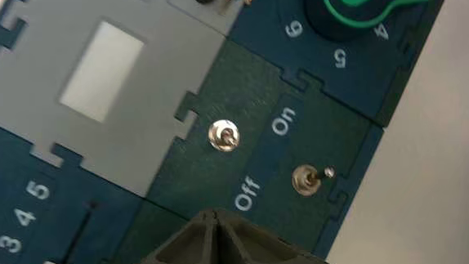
For the top switch, the width is 1.7 centimeters.
The z-distance from the camera to the top switch is 19.4 centimeters.
